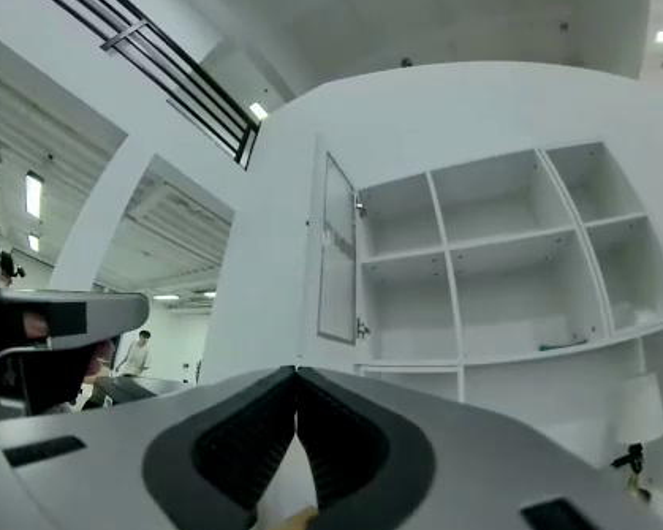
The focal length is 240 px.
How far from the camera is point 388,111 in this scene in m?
1.442

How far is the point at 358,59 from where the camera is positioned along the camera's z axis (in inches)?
144.91

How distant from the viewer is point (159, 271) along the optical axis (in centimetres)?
388.3

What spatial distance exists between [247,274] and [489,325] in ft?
4.167

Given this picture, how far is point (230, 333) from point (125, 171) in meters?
1.155

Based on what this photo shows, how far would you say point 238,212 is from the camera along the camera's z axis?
5.850ft

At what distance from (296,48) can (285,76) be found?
102.5 cm

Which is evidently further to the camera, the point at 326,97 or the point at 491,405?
the point at 326,97

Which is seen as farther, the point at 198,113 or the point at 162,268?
the point at 162,268

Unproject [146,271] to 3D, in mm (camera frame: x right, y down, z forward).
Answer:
(-3651, 158, 3911)

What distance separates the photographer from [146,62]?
1383 mm

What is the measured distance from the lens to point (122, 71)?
989 mm

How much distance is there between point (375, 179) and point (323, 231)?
80.8 centimetres

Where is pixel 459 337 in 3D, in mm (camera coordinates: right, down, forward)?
(330, 186, 579)

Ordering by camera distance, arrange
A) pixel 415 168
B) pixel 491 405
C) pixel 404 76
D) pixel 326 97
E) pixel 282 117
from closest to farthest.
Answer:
pixel 491 405, pixel 415 168, pixel 404 76, pixel 326 97, pixel 282 117

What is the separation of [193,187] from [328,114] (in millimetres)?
1235

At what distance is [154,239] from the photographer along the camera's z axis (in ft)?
9.046

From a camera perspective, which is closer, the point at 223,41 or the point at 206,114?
the point at 206,114

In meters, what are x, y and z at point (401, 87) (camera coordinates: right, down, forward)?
(0.547, -1.284, 1.501)

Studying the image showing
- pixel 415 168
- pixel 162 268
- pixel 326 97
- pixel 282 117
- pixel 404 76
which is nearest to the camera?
pixel 415 168

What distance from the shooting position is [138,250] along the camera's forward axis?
3.092m

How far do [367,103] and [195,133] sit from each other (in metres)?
1.353

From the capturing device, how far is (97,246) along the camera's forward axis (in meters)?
0.877
